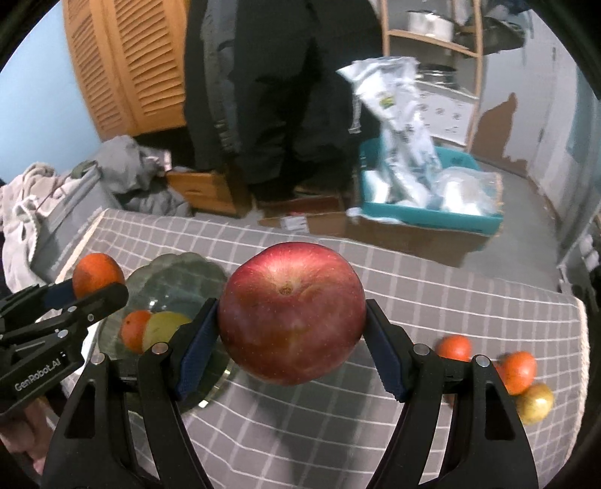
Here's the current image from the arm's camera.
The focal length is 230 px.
quick check: the point at [320, 307] or the point at [143, 79] closer to cam?

I'd say the point at [320, 307].

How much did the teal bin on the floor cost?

Can't tell from the photo.

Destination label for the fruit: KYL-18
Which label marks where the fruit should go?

KYL-18

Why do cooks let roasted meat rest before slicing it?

Resting helps the meat hold on to its juices, so it stays moister when cut.

So which is further, the big red apple located at [291, 312] or the point at [159, 253]?

The point at [159, 253] is the farther one.

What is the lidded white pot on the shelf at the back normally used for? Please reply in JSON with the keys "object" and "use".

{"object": "lidded white pot", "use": "cooking food"}

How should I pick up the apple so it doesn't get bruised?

Hold it gently around its sides with even pressure, and set it down softly rather than dropping it.

Determine whether the point at [265, 207] or the point at [311, 409] is closer to the camera.

I'd say the point at [311, 409].

